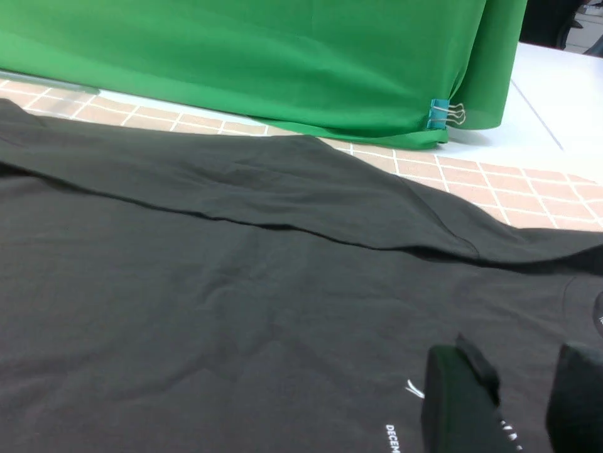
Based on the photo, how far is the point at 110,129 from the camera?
519 mm

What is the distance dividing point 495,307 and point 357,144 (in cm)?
26.0

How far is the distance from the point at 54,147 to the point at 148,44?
6.50 inches

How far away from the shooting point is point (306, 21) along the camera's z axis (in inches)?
21.42

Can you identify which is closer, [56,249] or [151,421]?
[151,421]

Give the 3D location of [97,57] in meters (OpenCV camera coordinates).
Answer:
(-0.212, -0.176, 0.593)

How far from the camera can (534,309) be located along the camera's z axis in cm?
38.3

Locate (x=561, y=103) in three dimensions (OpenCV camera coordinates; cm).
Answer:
(34.9, -16.5, 77.6)

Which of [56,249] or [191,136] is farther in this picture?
[191,136]

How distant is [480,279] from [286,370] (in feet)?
0.56

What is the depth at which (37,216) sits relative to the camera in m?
0.40

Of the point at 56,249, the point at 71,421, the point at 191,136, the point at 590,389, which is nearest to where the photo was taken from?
the point at 590,389

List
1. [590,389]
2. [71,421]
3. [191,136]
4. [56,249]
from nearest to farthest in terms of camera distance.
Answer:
1. [590,389]
2. [71,421]
3. [56,249]
4. [191,136]

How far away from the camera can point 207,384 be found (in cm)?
29.4

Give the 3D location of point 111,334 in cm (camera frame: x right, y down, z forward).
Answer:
(-10.6, 6.0, 31.5)

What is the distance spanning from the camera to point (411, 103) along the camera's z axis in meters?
0.58

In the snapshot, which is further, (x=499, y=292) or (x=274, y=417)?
(x=499, y=292)

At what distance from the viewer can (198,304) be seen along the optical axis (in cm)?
34.5

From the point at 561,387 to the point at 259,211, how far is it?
33.9 cm

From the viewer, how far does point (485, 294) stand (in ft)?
1.28

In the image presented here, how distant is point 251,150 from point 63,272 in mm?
224

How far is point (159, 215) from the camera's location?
422 mm

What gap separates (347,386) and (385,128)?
1.145ft
